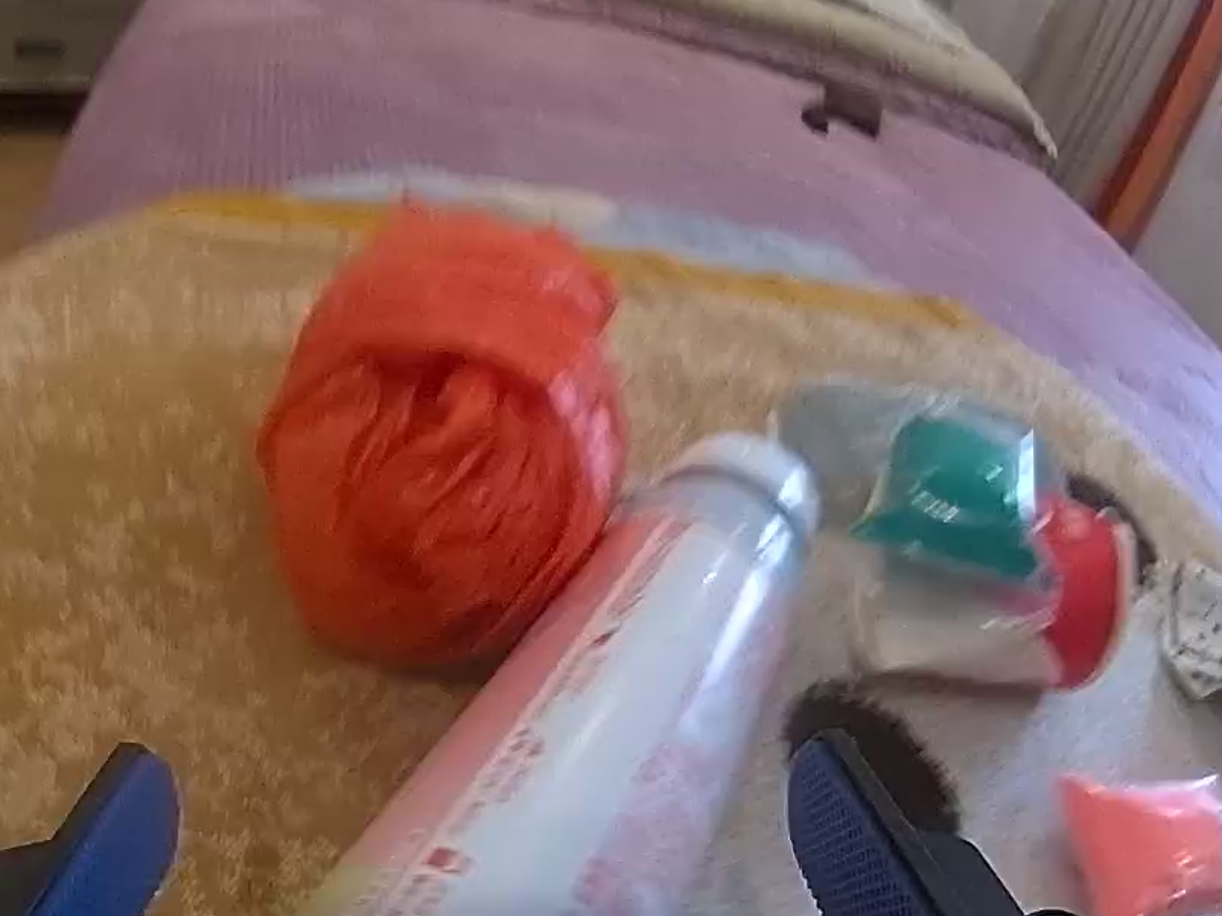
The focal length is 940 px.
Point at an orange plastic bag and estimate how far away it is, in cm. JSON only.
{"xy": [442, 446], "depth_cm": 16.0}
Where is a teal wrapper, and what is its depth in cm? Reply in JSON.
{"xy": [944, 492], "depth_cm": 20.8}
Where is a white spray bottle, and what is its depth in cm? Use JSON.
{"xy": [533, 811], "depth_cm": 12.5}
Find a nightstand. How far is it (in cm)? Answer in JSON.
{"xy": [38, 12], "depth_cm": 153.0}
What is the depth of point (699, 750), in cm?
14.4
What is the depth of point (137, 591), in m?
0.184
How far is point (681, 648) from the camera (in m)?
0.153
